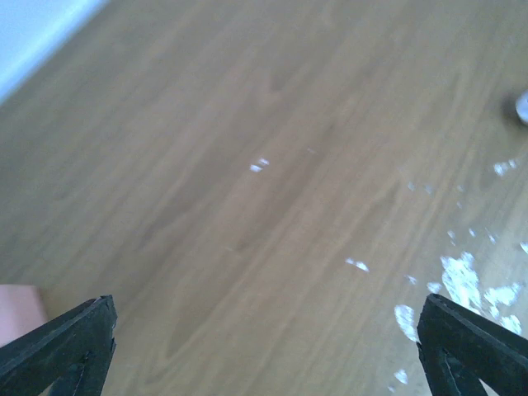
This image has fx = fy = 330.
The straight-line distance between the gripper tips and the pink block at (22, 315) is 229 millimeters.
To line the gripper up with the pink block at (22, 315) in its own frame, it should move 176 millimeters left and 104 millimeters down.
